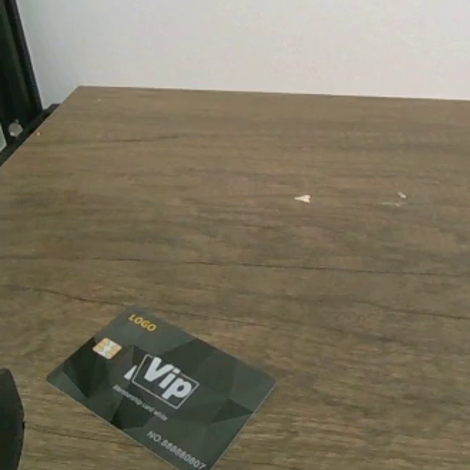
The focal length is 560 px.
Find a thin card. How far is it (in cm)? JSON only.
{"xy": [163, 386], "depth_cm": 23.7}
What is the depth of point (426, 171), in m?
0.384
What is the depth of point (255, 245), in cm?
31.8
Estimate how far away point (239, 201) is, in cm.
35.5
